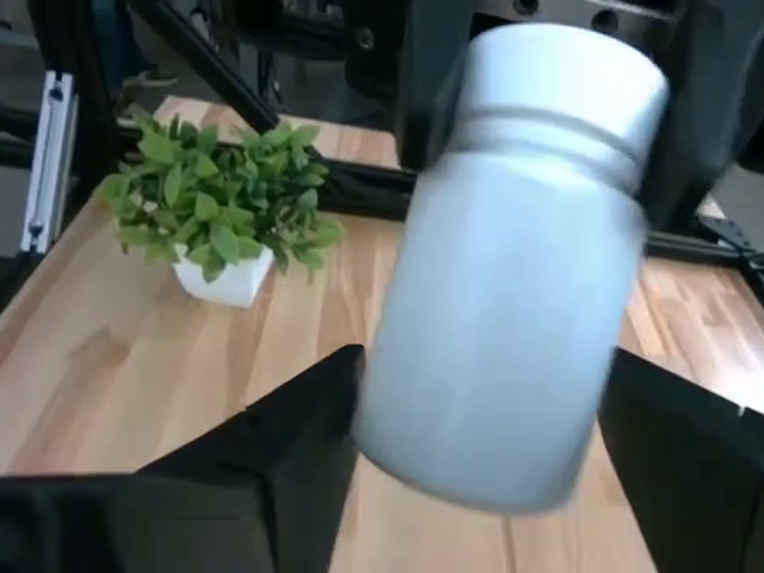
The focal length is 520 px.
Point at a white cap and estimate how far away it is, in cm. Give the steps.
Position in the image: (551, 69)
Edges: (466, 61), (662, 109)
Size in the image = √((662 - 466)² + (109 - 61)²) = 202 px
Physical size ≈ 3.1 cm
Depth = focal length × physical size / size in the image = 520 × 3.1 / 202 = 8.0 cm
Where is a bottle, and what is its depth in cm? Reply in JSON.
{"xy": [513, 280], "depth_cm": 7.6}
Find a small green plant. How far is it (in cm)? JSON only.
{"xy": [212, 199], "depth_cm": 30.9}
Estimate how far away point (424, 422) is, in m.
0.080
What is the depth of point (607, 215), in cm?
7.7
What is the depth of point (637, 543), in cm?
35.9
